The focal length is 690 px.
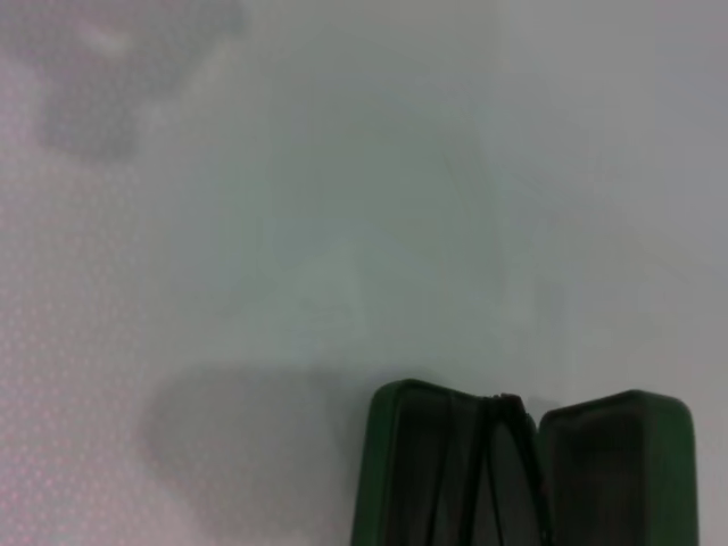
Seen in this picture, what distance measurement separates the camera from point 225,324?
0.630 ft

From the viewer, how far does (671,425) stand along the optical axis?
18.0 centimetres

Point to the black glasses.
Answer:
(499, 454)
